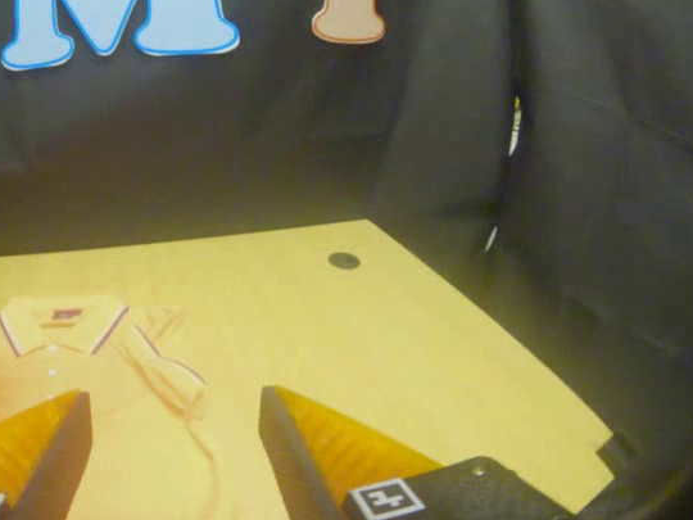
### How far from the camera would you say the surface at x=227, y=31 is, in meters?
The depth is 0.485m.

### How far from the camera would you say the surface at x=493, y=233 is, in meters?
The depth is 0.877m.

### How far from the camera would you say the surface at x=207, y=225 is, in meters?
The depth is 0.655m.

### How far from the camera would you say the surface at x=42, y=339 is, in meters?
The depth is 0.368m.

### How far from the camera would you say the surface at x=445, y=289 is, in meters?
The depth is 0.657m.

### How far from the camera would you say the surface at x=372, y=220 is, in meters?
The depth is 0.837m.

